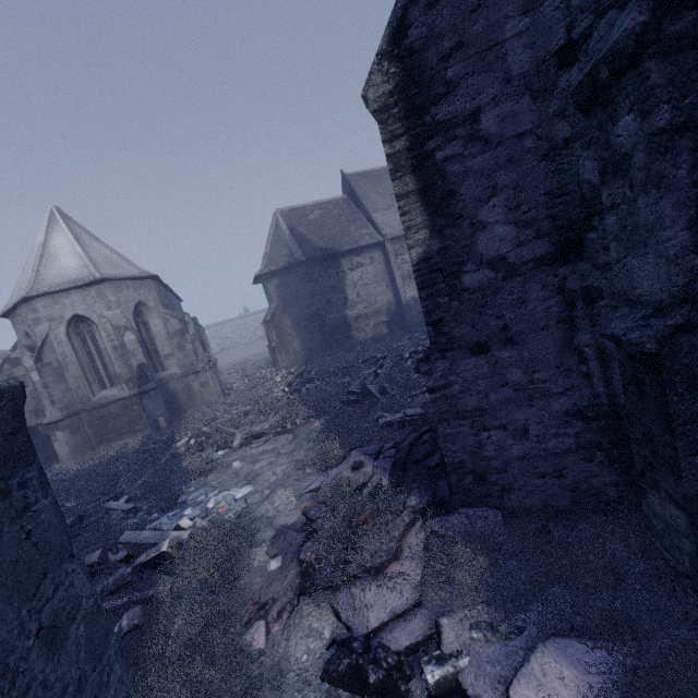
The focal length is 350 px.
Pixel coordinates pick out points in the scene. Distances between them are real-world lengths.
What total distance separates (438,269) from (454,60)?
1.82m

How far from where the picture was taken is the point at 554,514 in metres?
3.66

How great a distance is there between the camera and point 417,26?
10.3 ft

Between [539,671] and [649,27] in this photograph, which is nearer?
[649,27]

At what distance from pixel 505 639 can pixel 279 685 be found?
2006 mm

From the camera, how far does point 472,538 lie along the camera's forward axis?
3.51m

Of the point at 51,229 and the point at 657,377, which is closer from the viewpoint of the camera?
the point at 657,377

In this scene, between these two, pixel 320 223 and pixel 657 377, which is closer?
pixel 657 377

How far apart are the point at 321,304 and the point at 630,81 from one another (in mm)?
22223

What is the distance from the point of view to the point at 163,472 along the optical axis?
977 cm

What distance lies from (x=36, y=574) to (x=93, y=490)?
29.9 feet

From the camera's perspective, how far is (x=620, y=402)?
3191 millimetres

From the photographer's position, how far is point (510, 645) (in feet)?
8.66

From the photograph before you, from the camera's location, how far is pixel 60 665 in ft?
8.05

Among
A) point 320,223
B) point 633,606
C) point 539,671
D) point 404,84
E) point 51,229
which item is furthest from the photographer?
point 320,223

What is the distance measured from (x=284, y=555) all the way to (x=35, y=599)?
2806 millimetres

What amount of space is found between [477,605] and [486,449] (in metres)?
1.42

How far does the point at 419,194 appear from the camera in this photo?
3.46 meters

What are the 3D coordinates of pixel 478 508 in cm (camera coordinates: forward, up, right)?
(393, -180, 146)

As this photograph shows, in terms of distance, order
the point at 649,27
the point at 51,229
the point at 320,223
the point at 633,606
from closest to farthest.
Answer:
the point at 649,27 < the point at 633,606 < the point at 51,229 < the point at 320,223

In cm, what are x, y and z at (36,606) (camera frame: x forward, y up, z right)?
(245, -181, -220)

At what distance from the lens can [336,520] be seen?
4.54 m

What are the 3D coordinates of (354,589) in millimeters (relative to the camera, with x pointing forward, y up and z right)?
(3627, -2499, 62)
